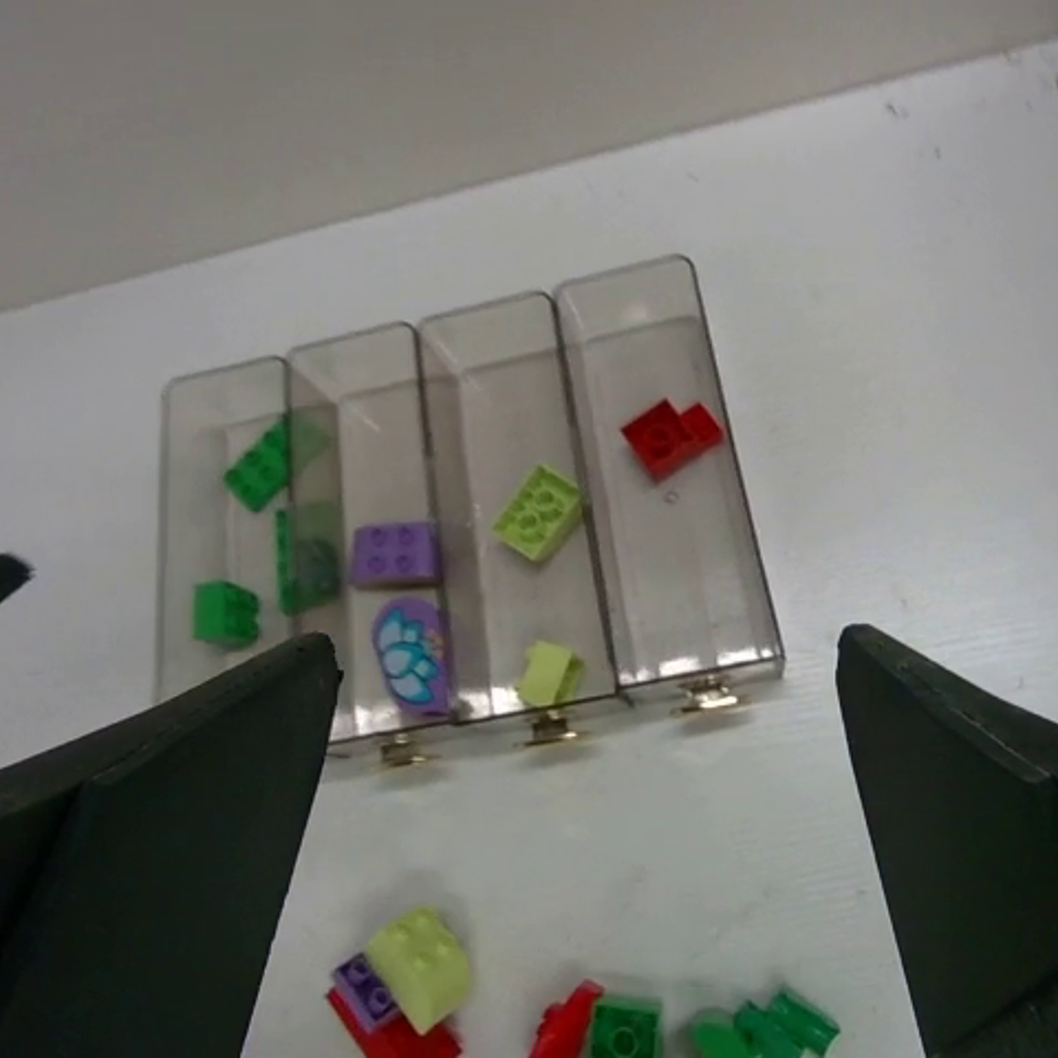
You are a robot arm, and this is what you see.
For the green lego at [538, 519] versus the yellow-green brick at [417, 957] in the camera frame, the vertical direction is up.
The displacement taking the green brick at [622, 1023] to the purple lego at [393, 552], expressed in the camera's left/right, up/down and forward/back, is 127 mm to the left, 217 mm up and 85 mm forward.
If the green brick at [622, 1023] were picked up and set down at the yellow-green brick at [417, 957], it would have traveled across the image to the left.
